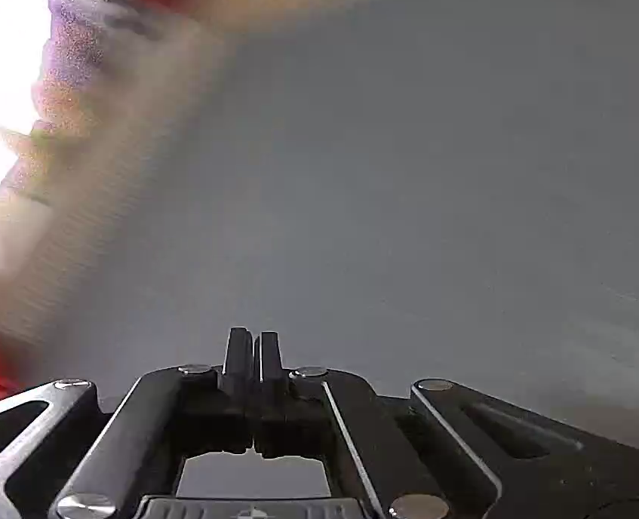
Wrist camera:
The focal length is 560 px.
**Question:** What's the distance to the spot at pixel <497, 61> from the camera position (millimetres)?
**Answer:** 432

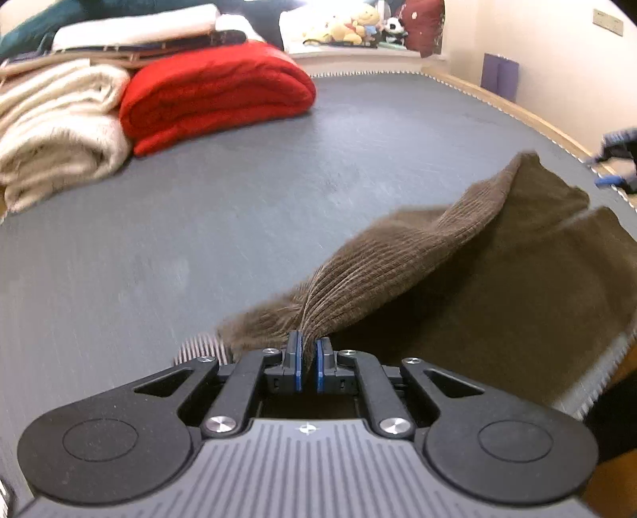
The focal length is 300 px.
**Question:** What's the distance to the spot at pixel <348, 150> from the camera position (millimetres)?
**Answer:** 651

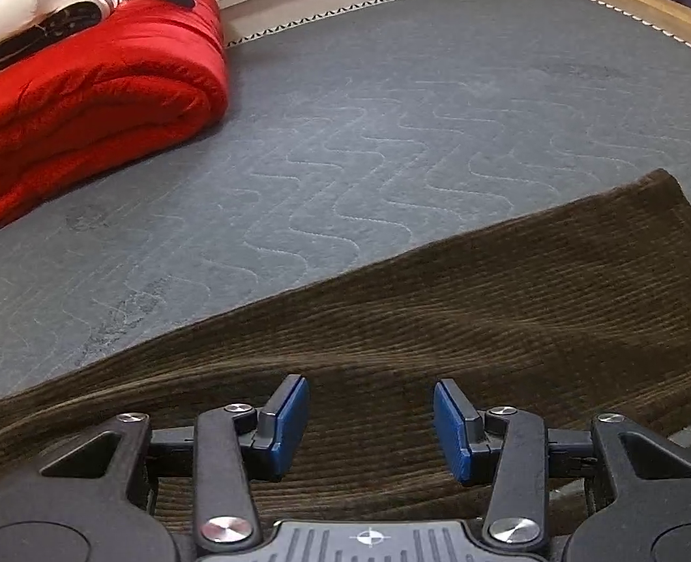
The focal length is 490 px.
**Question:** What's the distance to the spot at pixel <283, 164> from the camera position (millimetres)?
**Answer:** 626

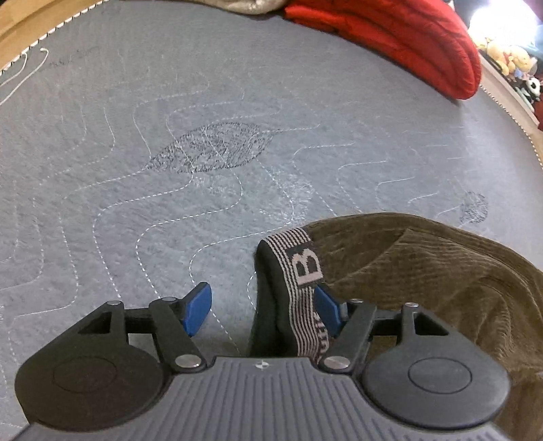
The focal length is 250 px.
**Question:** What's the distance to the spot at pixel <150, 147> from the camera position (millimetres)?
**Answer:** 239

